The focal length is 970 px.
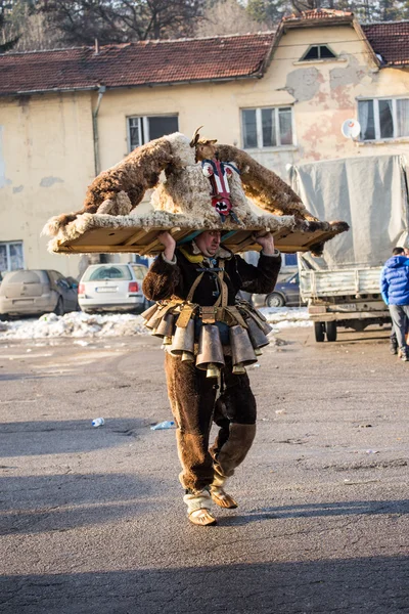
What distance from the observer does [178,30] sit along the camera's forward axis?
50.8 m

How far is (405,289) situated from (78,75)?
2287 centimetres

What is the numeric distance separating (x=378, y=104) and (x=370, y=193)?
16444 mm

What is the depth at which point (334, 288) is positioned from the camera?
1811cm

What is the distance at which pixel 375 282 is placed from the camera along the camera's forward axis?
1797 centimetres

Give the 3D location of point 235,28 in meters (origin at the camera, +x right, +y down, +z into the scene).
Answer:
(2.02, -18.03, 62.88)

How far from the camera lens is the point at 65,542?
5629 millimetres

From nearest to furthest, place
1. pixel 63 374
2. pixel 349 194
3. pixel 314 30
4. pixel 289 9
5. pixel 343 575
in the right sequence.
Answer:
pixel 343 575 → pixel 63 374 → pixel 349 194 → pixel 314 30 → pixel 289 9

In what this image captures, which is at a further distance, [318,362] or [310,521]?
[318,362]

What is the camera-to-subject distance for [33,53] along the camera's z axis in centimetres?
3716

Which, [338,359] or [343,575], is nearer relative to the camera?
[343,575]

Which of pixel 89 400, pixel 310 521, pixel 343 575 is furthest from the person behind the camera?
pixel 89 400

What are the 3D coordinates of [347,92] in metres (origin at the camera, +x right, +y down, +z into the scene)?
(5.05, -7.58, 34.41)

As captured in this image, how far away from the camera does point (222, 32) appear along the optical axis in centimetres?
6122

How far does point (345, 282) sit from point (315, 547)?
43.0 feet

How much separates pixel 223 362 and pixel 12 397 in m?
7.69

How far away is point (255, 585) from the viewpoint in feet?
15.4

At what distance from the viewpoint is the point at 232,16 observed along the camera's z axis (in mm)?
63625

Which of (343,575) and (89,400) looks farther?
(89,400)

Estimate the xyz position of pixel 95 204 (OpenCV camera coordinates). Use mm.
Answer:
(-639, -603, 5699)

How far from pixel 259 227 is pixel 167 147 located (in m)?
0.77

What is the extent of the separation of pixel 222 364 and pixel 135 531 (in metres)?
1.13

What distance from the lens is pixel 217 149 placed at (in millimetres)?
6426
